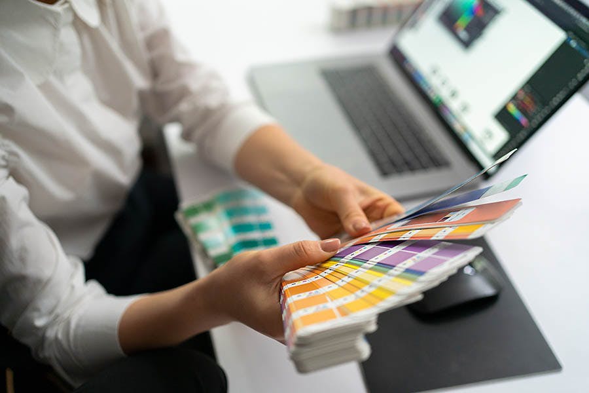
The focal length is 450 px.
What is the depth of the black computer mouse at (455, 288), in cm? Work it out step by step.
Edge pixels: (415, 314), (490, 263)
Actual span ~ 12.8 cm
Span in the image = sqrt((490 - 415)**2 + (314 - 263)**2) = 91 px
Distance = focal length * actual span / span in the image = 450 * 12.8 / 91 = 63.3 cm
